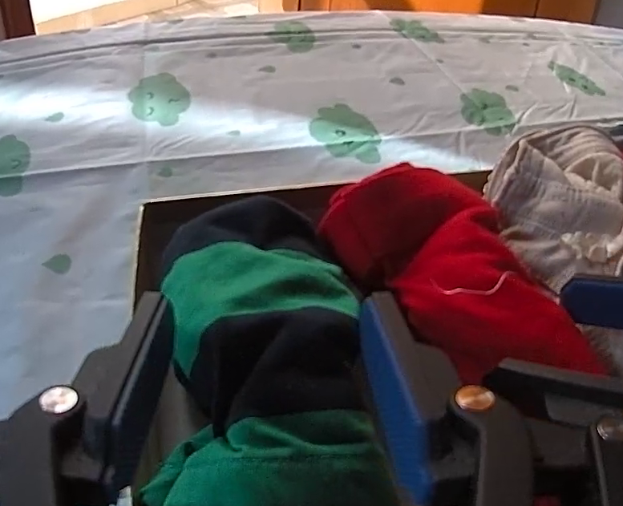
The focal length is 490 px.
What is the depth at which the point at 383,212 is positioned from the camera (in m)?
0.184

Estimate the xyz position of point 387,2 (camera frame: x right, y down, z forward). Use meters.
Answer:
(0.190, -0.578, 1.029)

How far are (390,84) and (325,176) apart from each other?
0.423ft

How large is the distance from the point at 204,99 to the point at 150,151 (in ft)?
0.222

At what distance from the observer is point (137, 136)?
0.281 m

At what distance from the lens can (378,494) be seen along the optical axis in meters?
0.117

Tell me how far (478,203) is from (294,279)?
83mm

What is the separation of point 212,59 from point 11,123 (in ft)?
0.541

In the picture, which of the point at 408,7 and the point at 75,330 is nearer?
the point at 75,330

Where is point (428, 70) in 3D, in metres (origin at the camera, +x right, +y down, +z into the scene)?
(0.100, -0.147, 0.378)

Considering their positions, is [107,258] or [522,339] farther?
[107,258]

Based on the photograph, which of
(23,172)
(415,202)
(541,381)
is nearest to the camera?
(541,381)

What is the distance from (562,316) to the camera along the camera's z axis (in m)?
0.154

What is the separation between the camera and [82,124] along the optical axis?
0.284 metres

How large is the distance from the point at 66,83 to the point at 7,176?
113 mm

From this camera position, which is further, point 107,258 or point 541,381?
point 107,258

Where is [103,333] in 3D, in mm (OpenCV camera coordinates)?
(-85, 36, 189)

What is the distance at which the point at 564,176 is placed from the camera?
196mm

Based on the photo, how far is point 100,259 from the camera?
214 millimetres

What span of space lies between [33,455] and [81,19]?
270.8cm

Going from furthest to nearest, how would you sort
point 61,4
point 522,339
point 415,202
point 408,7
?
1. point 61,4
2. point 408,7
3. point 415,202
4. point 522,339

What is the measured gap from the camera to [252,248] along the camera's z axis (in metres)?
0.168

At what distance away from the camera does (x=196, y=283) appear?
0.509 ft
